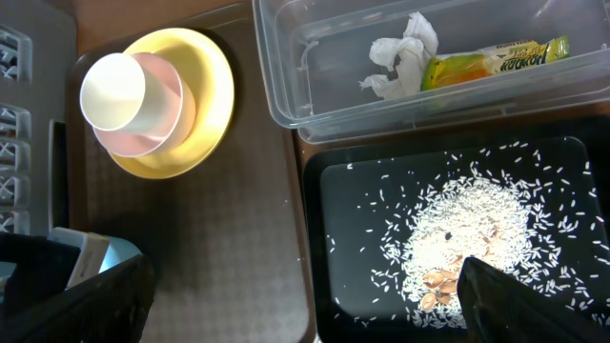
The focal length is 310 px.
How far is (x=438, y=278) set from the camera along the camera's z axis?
29.2 cm

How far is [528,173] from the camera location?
11.20 inches

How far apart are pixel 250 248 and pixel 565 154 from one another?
0.320 m

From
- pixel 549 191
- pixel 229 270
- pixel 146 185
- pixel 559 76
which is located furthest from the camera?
pixel 146 185

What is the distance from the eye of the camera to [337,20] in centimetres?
34.6

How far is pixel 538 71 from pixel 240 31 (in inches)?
12.03

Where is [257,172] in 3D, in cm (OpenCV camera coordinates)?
(-5.0, 0.3, 34.8)

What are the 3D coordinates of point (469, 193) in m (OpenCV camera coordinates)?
(0.160, 0.023, 0.294)

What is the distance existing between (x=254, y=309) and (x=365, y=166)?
192 mm

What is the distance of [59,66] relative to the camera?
415 millimetres

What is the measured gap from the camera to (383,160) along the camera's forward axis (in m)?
0.317

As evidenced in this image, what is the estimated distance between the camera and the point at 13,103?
357 mm

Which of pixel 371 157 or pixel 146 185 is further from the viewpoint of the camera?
pixel 146 185

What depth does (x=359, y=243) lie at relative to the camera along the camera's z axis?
31.3cm

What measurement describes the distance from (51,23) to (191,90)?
0.766 ft

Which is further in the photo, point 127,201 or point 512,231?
point 127,201

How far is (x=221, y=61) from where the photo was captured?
0.359m

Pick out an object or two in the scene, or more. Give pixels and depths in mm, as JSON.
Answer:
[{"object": "white tissue", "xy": [404, 57], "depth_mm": 289}, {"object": "yellow-green wrapper", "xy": [491, 62], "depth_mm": 273}, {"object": "black tray", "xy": [353, 276], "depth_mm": 311}]
